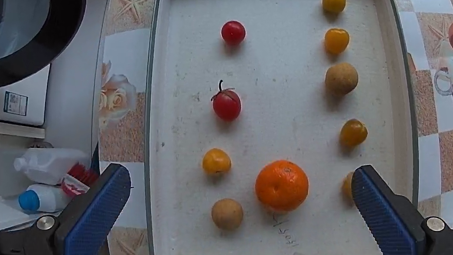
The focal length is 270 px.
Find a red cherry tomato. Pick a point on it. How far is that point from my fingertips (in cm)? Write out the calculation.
Where the fingertips would meet: pixel (239, 158), depth ≈ 13.1 cm
Red cherry tomato: pixel (226, 102), depth ≈ 20.2 cm
Forward = object depth − fingertip depth = 20.2 − 13.1 = 7.1 cm
Right of the fingertips ≈ -1.0 cm
Down from the fingertips ≈ -2.4 cm
Straight-line distance = √(forward² + right² + down²) = √(7.1² + (-1.0)² + (-2.4)²) = 7.6 cm
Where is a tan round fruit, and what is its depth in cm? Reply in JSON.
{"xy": [226, 212], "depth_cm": 18.2}
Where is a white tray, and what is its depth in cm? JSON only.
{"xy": [320, 247], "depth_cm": 18.9}
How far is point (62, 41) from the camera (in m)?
0.584
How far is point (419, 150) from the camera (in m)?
0.205
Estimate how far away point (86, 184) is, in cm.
59.6
